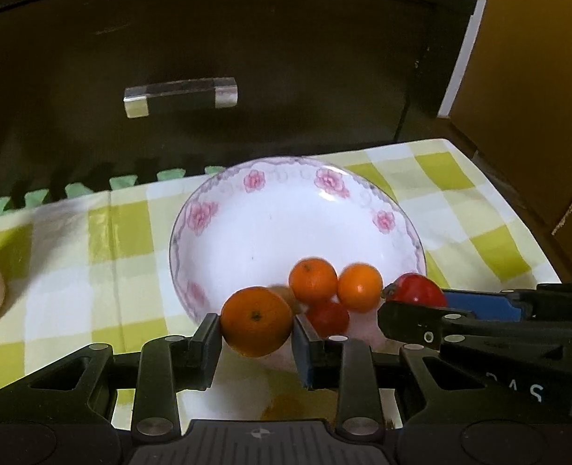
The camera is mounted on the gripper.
Operator: What is the direct line distance between the point at (74, 121) and the point at (339, 81), in cm?
Robot: It comes to 23.5 centimetres.
Operator: Tell me which of the point at (424, 289) and the point at (414, 6) is more distant from the lens.
Robot: The point at (414, 6) is further.
Operator: From the camera, how far is the point at (74, 121), in cm?
Robot: Looks like 24.4 centimetres.
Operator: What's the distance from my viewpoint to the point at (156, 76), in cm?
Robot: It's roughly 24.4 centimetres from the lens.
Operator: Tell me the distance between the camera and the point at (302, 135). Give it in cm.
Robot: Estimated at 33.2 centimetres.
Operator: What's the camera's distance to the point at (31, 308), in cm?
Robot: That's 20.7 centimetres.
Operator: Tell me how far into the scene the point at (339, 81) sits, measured from the camera. Give it in cm.
Robot: That's 29.6 centimetres.
